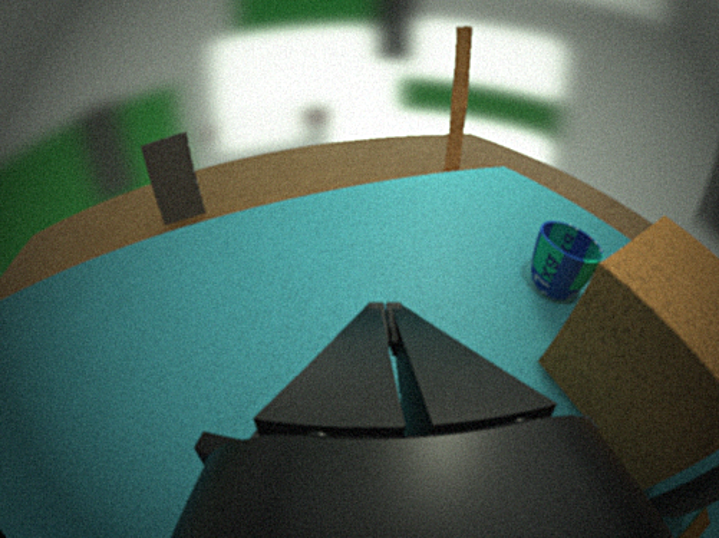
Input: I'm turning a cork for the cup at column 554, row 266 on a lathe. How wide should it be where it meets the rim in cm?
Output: Roughly 5.8 centimeters.
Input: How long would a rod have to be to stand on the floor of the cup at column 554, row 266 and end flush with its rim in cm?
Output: Roughly 4.4 centimeters.
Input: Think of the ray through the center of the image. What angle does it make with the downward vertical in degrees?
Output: Roughly 51°.
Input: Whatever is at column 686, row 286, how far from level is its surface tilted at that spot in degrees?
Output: Roughly 0°.
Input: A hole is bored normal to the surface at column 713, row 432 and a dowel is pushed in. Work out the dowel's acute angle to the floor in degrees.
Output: Roughly 0°.
